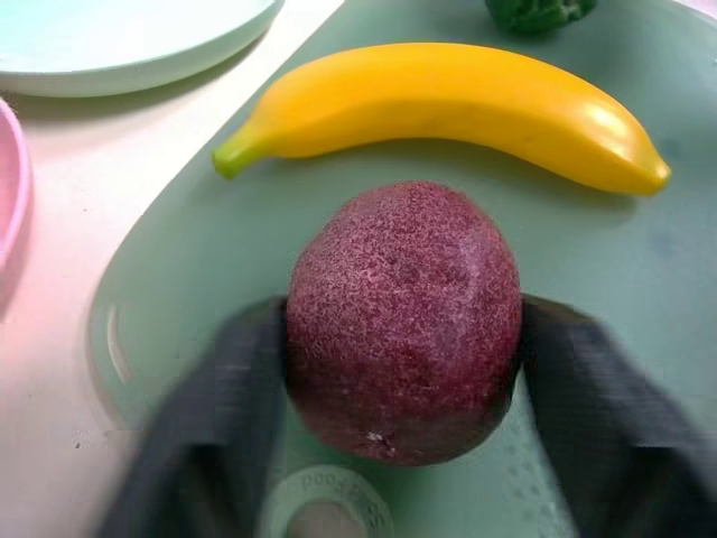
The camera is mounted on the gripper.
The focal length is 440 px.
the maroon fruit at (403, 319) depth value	8.2 cm
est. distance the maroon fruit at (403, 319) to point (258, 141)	10.4 cm
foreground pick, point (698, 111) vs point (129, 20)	Point (698, 111)
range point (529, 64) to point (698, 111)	9.6 cm
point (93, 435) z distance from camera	12.4 cm
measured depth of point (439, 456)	9.2 cm
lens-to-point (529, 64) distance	15.7 cm
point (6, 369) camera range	13.4 cm
